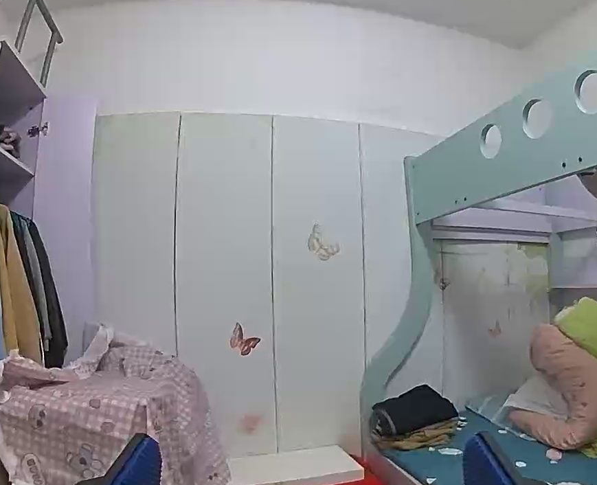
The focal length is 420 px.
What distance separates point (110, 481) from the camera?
0.275 feet

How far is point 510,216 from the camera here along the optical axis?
2018 mm

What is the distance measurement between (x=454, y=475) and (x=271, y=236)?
1.173 m

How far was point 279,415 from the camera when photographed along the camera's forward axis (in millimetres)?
1682

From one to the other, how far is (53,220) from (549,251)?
8.057 ft

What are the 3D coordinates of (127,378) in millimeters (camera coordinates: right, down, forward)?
(-544, 406, 1213)

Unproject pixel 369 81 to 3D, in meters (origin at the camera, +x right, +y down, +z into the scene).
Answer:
(0.345, -0.832, 2.045)

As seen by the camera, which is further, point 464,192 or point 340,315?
point 340,315

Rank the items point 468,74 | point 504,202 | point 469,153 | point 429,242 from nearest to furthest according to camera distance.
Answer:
point 469,153, point 504,202, point 429,242, point 468,74

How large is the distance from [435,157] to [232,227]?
0.892 metres

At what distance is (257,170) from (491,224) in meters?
1.160

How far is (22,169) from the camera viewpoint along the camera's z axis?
141.2 centimetres

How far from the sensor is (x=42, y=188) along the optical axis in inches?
59.24

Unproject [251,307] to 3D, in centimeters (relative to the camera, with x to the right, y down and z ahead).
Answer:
(-19.2, 26.4, 172.8)

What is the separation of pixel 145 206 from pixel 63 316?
1.819 ft

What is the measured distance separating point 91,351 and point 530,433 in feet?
5.772

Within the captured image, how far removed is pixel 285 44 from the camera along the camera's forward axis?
6.483 feet

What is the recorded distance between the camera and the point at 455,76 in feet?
7.195

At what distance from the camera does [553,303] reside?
6.732ft

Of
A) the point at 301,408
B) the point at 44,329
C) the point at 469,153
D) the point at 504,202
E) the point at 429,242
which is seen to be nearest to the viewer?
the point at 44,329

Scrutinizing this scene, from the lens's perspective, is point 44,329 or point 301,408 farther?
point 301,408

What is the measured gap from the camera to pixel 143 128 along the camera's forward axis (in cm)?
173.5

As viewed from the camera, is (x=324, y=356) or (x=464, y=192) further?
(x=324, y=356)
